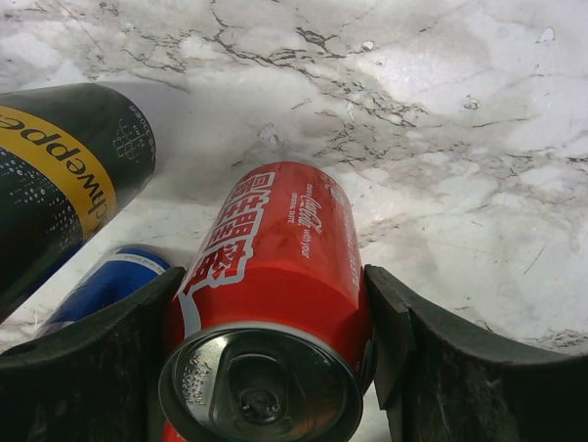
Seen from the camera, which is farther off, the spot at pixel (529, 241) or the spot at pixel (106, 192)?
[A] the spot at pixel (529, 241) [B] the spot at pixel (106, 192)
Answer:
A
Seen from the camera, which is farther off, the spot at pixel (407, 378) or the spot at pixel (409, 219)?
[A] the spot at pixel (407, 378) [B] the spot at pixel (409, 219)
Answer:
B
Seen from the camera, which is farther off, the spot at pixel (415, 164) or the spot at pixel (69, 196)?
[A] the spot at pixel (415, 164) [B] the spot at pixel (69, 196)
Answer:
A
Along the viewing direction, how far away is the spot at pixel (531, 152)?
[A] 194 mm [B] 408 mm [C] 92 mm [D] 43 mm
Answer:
A
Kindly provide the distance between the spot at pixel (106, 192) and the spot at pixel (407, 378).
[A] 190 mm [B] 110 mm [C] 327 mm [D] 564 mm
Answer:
B
